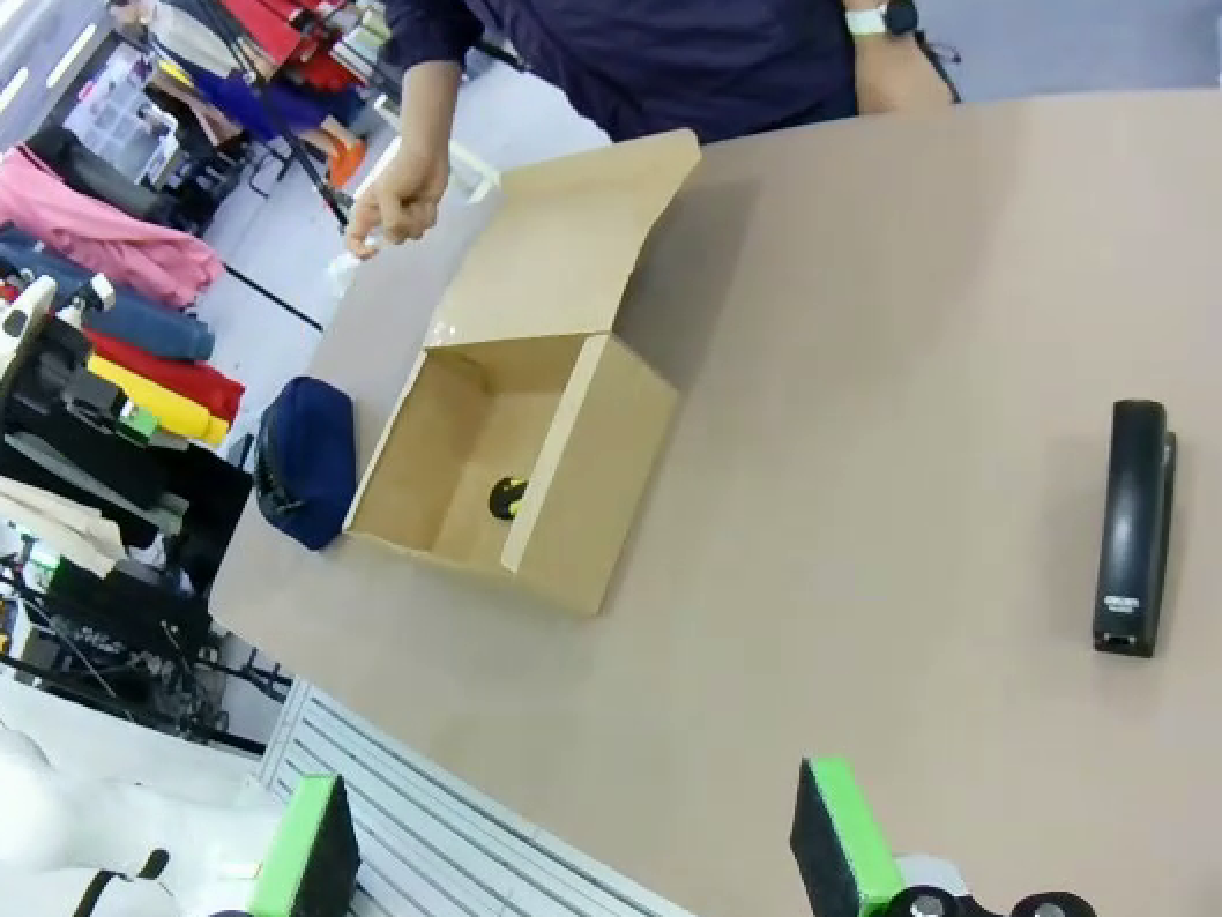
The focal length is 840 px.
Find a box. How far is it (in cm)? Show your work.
Position in the image: (525, 389)
Endpoints: (469, 572), (636, 141)
Apparent span = √((636 - 469)² + (572 - 141)²) = 462 px
Actual span ≈ 39.3 cm
Distance from the camera = focal length × actual span / apparent span = 840 × 39.3 / 462 = 71.5 cm
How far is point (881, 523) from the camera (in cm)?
46.6
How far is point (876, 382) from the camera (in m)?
0.500
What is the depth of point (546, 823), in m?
0.551
